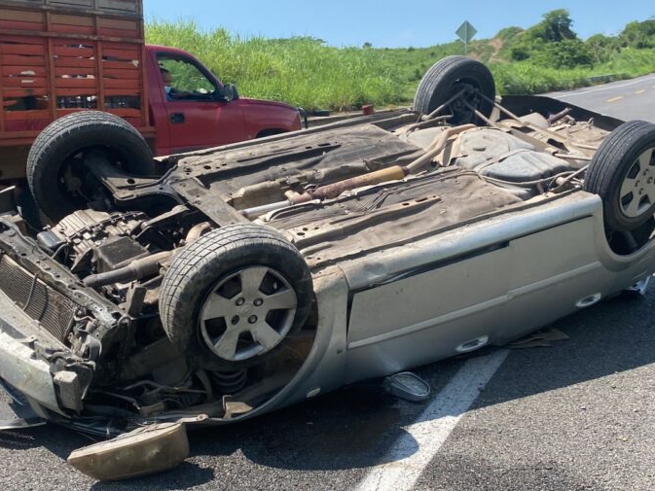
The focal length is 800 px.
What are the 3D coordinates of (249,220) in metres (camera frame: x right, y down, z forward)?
(-0.46, -0.15, 4.68)

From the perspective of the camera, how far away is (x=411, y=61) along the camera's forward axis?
46.3m

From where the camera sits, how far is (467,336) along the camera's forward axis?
14.6 ft

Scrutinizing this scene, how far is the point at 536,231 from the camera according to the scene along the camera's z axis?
4.53m

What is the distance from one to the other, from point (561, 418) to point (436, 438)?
0.69m

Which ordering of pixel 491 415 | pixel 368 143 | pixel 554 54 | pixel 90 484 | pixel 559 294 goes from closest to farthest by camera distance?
pixel 90 484, pixel 491 415, pixel 559 294, pixel 368 143, pixel 554 54

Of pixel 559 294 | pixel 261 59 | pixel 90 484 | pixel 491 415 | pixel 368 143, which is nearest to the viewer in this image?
pixel 90 484

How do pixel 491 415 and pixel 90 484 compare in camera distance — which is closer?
pixel 90 484

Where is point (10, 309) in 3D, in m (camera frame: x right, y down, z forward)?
(-1.62, 0.33, 4.05)

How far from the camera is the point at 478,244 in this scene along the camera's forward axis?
169 inches

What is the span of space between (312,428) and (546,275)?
1.71m

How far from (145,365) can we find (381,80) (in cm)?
2249

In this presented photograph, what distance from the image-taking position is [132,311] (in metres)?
3.62

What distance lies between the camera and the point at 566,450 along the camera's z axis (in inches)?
146

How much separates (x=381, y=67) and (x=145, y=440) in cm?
2635

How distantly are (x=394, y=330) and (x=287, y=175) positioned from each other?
64.4 inches

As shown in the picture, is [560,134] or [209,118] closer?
[560,134]

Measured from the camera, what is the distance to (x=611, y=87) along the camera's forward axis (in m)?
42.9

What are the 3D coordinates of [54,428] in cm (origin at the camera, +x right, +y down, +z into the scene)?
(-131, 87, 380)

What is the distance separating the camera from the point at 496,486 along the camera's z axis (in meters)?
3.37

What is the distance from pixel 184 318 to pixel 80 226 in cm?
160

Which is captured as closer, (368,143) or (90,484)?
(90,484)

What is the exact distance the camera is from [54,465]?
3.45 m
